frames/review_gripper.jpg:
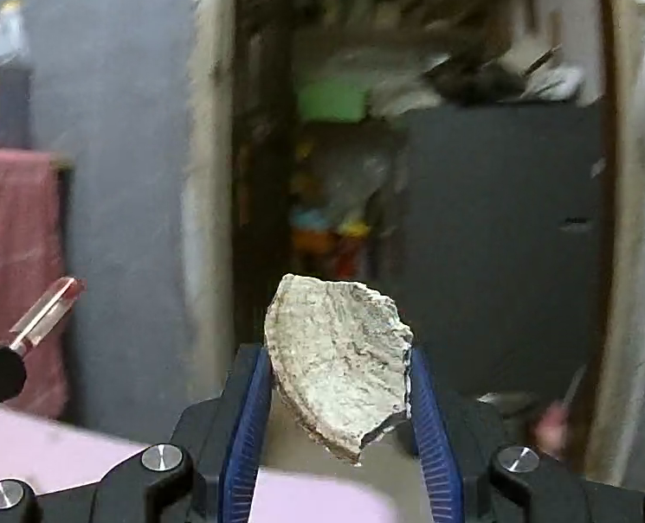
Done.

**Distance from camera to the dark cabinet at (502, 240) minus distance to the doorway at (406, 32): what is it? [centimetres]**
Close to -78.1 cm.

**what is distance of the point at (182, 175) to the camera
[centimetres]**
The depth is 80.5 cm.

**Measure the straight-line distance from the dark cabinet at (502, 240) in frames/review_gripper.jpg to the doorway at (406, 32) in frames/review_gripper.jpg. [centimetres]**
approx 115.5 cm

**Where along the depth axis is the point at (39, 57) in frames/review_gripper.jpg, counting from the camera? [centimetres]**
78.0 cm, roughly.

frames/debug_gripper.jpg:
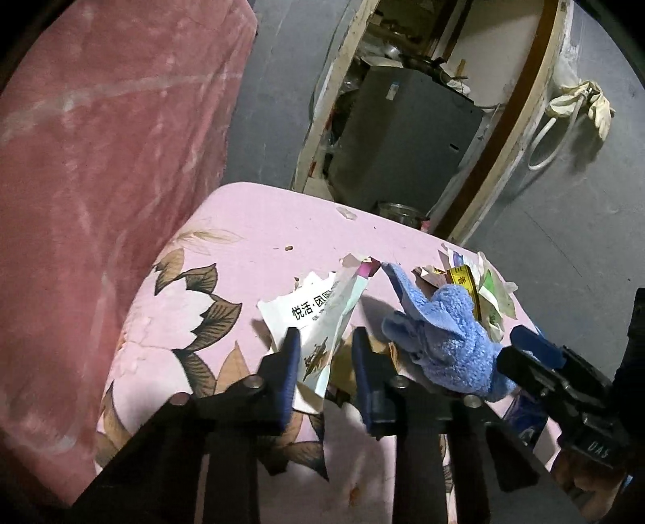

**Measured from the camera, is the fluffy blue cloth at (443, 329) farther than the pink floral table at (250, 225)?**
No

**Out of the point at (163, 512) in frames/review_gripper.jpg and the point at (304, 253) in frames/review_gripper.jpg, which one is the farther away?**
The point at (304, 253) in frames/review_gripper.jpg, by depth.

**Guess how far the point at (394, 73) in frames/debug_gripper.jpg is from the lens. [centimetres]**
The point at (394, 73) in frames/debug_gripper.jpg sits about 84.7 cm away.

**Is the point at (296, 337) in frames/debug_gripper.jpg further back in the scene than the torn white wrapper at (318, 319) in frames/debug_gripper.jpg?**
No

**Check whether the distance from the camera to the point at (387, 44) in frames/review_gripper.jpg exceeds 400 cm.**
No

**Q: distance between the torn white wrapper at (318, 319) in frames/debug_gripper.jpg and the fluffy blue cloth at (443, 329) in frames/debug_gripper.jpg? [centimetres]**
That's roughly 7.4 cm.

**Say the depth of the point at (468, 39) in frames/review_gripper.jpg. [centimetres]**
Roughly 192.1 cm from the viewpoint.

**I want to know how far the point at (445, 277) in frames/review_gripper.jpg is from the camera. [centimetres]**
Roughly 116.7 cm from the viewpoint.

